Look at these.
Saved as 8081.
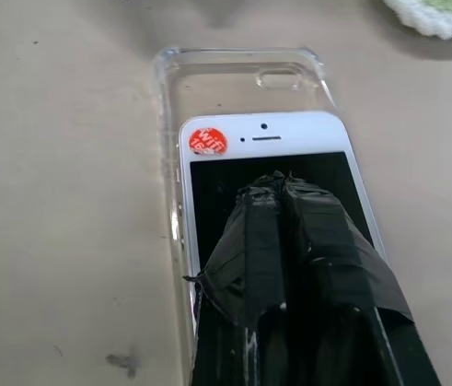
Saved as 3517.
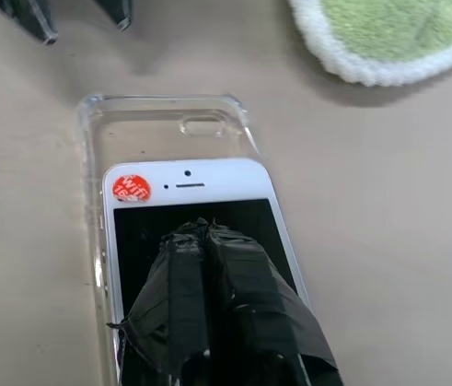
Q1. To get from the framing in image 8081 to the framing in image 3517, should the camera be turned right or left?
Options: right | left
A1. right

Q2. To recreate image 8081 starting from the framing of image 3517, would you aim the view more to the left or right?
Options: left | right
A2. left

